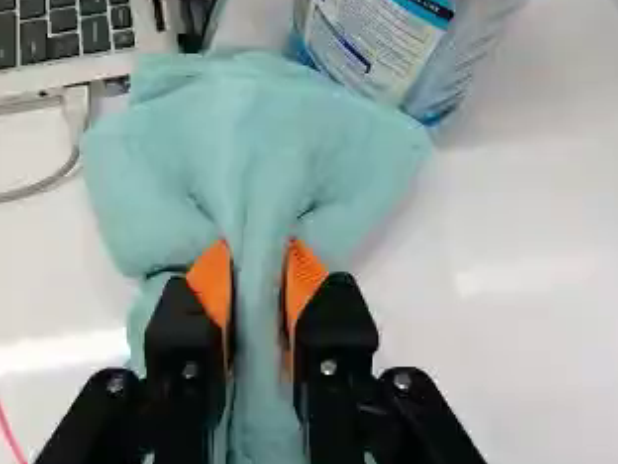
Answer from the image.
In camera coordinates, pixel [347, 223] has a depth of 207 millimeters.
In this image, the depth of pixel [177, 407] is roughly 118 millimeters.
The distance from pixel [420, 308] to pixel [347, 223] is 66 millimeters.
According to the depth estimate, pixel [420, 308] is 243 millimeters from the camera.
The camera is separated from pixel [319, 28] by 229 millimeters.
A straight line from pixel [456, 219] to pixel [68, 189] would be 206 millimeters long.
